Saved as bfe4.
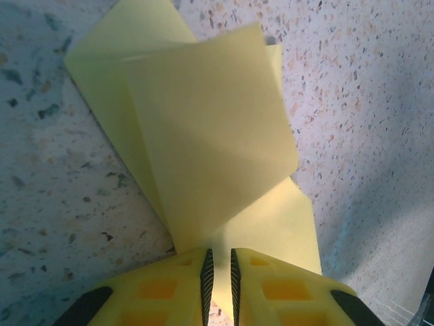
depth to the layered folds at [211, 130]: 3 inches
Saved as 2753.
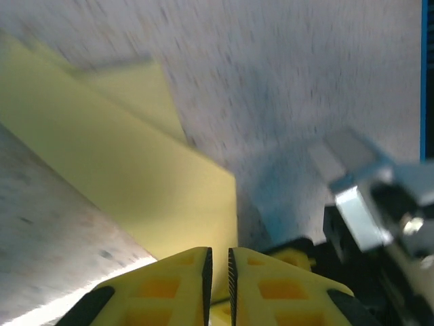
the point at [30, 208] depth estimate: 4 inches
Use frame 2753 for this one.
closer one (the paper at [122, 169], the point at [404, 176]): the point at [404, 176]
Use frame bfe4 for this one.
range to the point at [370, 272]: 9 inches
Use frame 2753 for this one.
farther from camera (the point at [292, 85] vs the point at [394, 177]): the point at [292, 85]
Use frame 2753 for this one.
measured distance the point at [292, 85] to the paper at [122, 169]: 6 inches
